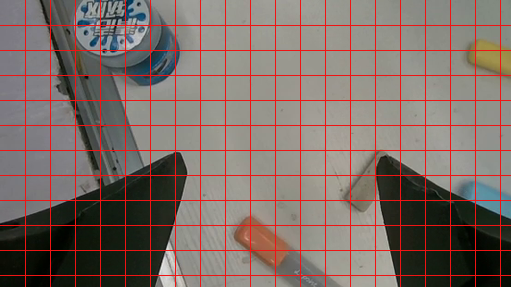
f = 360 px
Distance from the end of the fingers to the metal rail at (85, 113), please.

Around 26.6 centimeters to the metal rail at (85, 113).

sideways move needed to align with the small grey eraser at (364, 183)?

It's 6.6 centimeters right.

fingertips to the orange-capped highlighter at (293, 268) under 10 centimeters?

Nope.

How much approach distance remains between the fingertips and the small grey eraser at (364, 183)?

Something like 7.7 centimeters.

